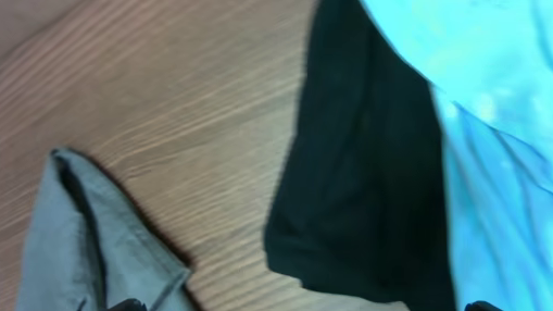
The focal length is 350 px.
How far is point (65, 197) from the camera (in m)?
0.341
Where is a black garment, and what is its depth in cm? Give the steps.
Position in the image: (354, 236)
Edges: (274, 202), (442, 186)
Apparent size = √((442 - 274)² + (202 - 186)²) = 169 px
True size ≈ 12.9 cm
Depth = focal length · true size / apparent size = 350 · 12.9 / 169 = 26.7 cm
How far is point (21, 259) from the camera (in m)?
0.372
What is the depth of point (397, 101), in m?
0.250
